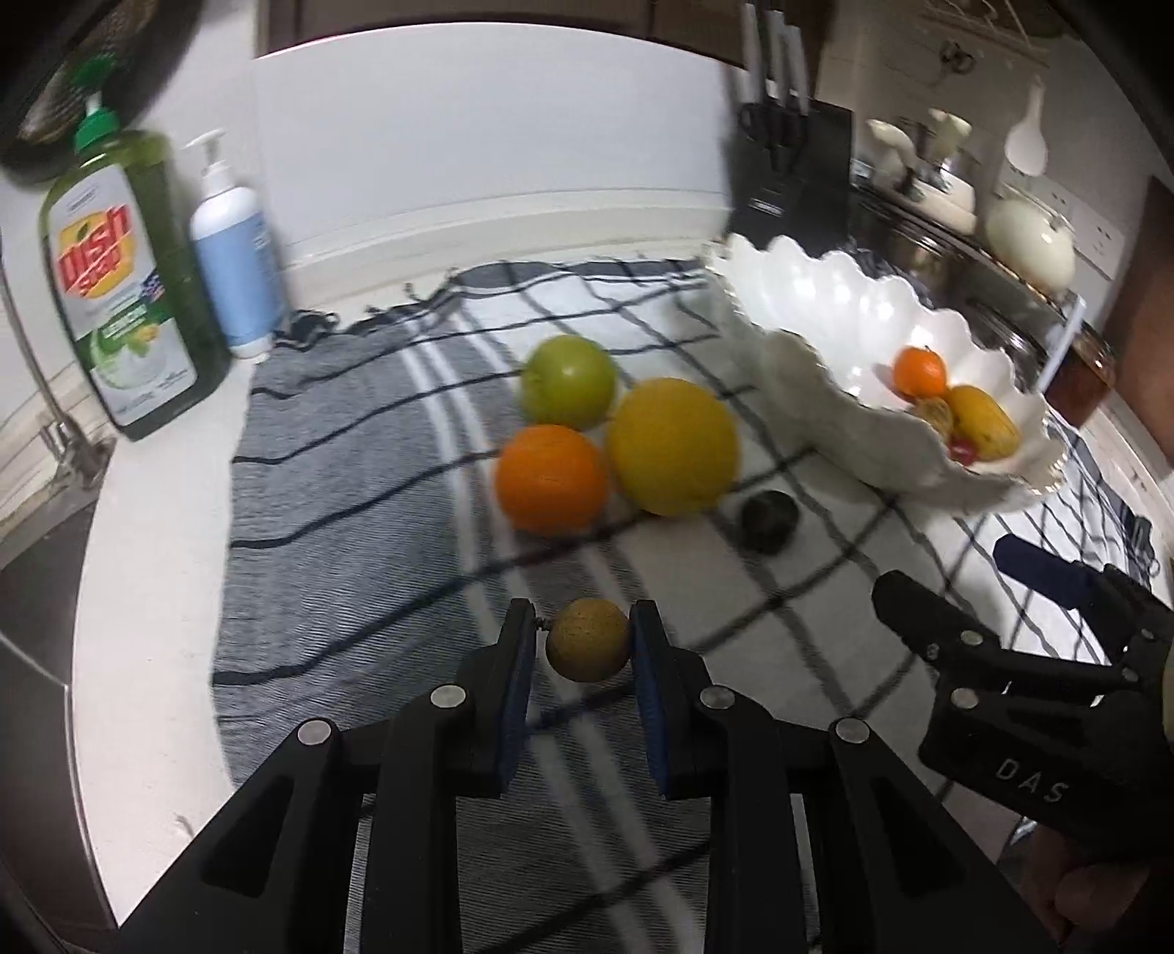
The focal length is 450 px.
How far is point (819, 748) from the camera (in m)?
0.063
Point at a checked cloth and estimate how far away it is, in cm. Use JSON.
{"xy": [353, 558], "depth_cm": 17.0}
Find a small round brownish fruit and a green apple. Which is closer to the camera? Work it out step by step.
Small round brownish fruit: pixel (588, 641), depth ≈ 10.7 cm
Green apple: pixel (567, 382), depth ≈ 19.9 cm
Comparison: 10.7 < 19.9
Closer to the camera: small round brownish fruit
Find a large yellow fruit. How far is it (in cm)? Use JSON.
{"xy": [672, 446], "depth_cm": 16.5}
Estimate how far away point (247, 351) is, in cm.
26.7
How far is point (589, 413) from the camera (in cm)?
20.9
